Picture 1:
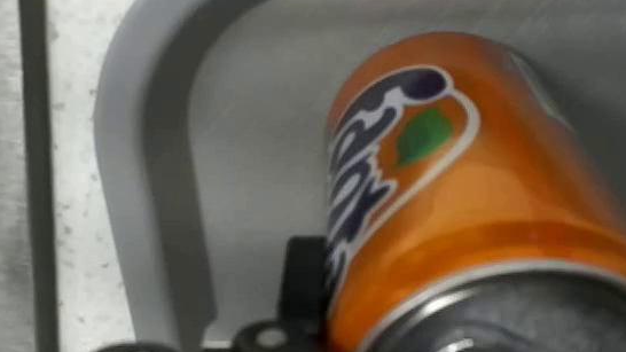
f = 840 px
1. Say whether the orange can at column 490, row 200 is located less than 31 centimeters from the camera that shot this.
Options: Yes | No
Yes
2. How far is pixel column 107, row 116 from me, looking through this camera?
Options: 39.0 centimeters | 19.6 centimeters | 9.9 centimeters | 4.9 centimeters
19.6 centimeters
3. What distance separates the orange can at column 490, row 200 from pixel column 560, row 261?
1.7 centimeters
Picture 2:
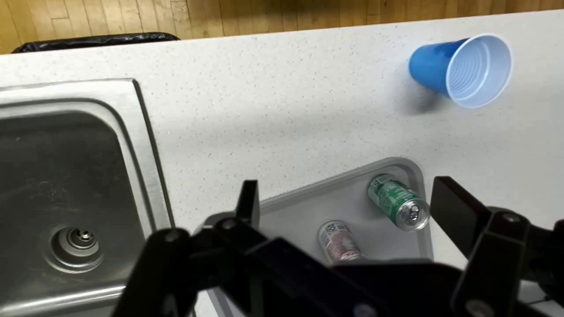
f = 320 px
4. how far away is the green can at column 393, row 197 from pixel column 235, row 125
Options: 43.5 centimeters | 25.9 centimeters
25.9 centimeters
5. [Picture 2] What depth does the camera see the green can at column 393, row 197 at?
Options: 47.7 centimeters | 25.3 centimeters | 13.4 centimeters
47.7 centimeters
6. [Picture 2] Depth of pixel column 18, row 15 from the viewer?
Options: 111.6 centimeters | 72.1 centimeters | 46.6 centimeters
111.6 centimeters
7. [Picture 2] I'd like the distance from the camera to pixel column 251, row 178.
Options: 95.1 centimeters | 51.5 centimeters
51.5 centimeters
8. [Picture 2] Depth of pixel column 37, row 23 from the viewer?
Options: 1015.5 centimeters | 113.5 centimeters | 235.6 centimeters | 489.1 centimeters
113.5 centimeters
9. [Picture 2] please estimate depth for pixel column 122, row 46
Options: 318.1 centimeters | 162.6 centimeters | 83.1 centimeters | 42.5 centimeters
42.5 centimeters
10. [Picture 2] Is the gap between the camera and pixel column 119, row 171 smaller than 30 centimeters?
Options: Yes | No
No
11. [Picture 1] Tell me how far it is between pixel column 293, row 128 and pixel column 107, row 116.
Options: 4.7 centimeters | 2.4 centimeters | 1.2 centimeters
4.7 centimeters
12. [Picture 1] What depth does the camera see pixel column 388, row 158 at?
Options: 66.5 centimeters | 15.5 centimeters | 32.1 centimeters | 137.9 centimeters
15.5 centimeters
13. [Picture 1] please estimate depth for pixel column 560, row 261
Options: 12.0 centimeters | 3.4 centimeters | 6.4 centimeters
12.0 centimeters
